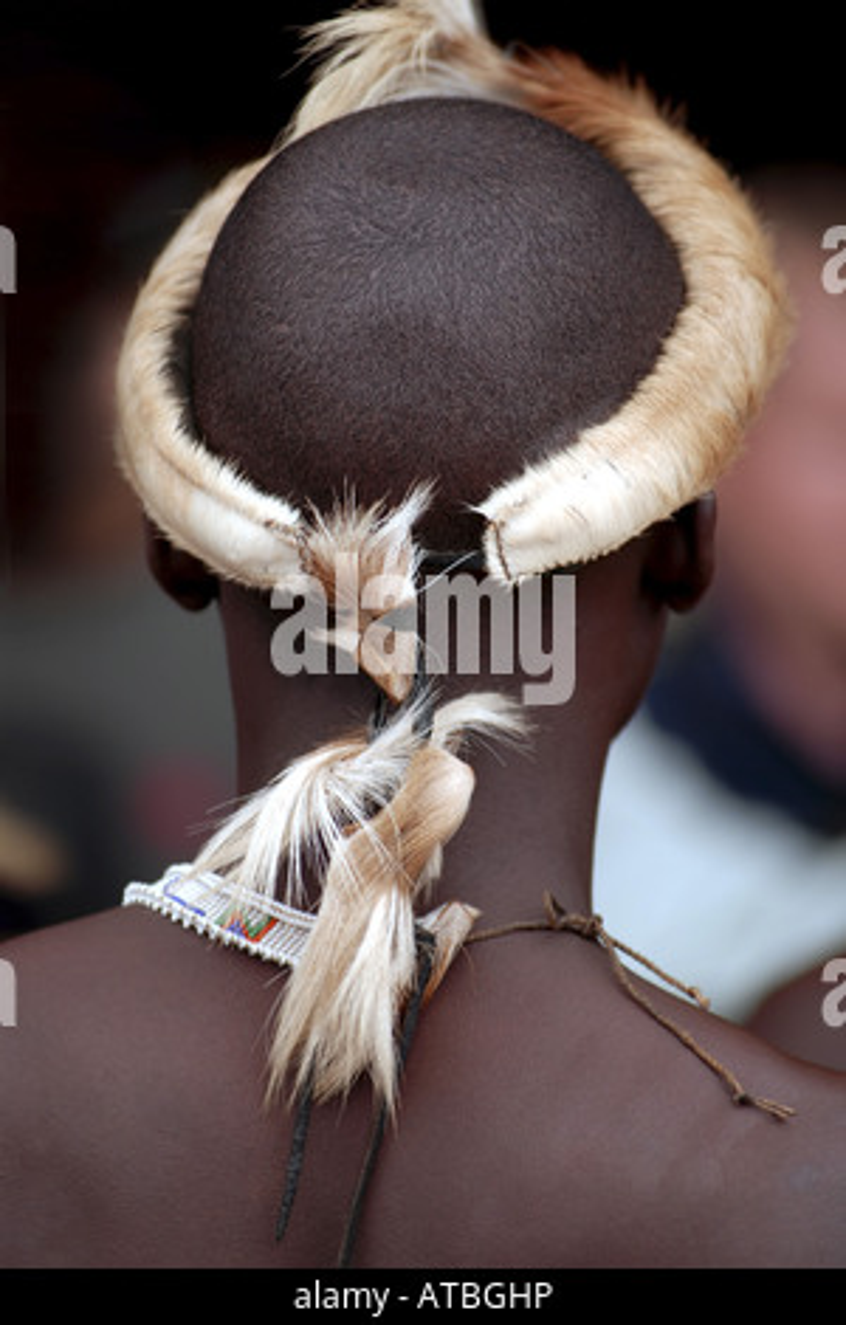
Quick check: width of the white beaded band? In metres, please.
0.017m
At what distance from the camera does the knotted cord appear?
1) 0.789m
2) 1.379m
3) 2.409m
1
